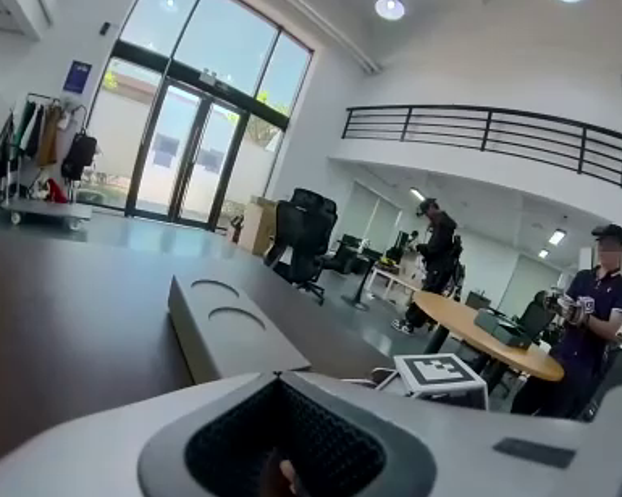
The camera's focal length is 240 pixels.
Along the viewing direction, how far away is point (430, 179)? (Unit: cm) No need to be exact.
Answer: 500 centimeters
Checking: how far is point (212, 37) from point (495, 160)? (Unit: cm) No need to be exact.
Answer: 524 centimeters
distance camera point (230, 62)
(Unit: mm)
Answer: 3792 millimeters
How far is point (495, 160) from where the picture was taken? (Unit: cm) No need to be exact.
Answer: 343 centimeters
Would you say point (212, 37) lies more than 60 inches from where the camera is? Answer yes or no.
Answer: yes
